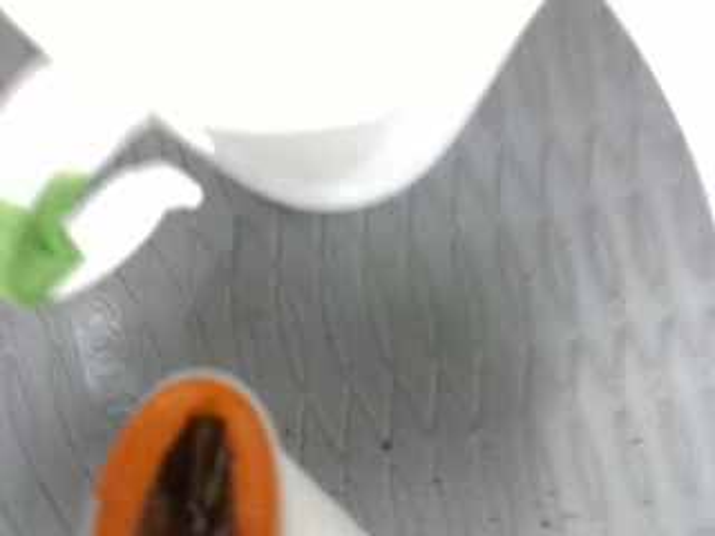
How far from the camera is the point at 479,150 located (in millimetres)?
151

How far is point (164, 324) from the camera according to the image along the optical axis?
0.150 m

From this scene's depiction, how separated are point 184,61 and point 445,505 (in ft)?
0.365

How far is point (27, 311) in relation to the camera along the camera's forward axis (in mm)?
150

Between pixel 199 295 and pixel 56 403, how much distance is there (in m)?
0.038

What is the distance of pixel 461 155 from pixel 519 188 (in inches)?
0.58

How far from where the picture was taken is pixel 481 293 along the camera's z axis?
0.491 ft

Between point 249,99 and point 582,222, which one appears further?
point 582,222

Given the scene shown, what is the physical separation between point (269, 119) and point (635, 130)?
0.108m

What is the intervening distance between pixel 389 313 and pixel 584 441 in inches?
1.95

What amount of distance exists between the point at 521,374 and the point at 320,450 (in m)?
0.047

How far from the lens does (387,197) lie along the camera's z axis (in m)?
0.151

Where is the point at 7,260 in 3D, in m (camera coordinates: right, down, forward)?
(-0.043, -0.001, 0.082)

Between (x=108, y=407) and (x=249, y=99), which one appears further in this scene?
(x=108, y=407)

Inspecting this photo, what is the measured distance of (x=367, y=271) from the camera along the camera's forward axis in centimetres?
15.0

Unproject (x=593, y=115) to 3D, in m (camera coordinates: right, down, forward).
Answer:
(0.049, -0.034, 0.152)

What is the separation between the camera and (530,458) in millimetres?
147

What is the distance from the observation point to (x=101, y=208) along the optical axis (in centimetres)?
10.0

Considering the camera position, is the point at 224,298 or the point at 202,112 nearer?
the point at 202,112

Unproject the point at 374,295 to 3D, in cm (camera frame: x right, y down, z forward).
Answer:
(0.1, 0.6, 15.0)

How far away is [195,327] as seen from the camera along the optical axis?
15.0 cm
